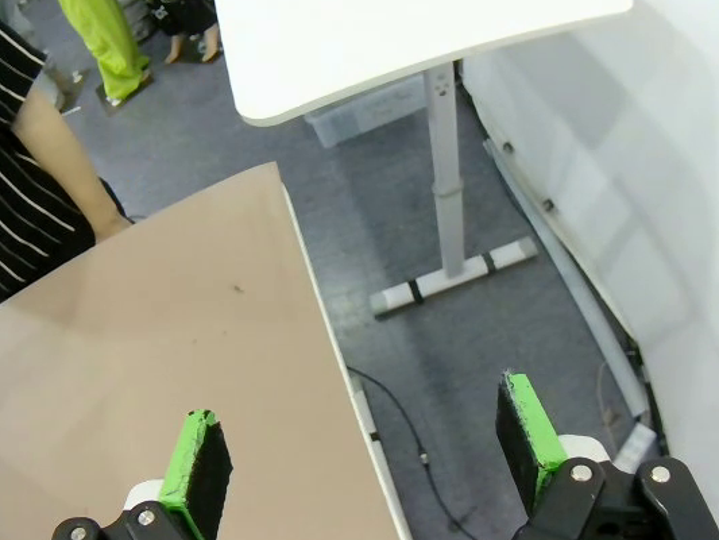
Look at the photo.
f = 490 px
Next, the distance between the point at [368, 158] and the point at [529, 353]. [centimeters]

89.1

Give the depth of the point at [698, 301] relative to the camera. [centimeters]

83.3

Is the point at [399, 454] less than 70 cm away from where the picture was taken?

No

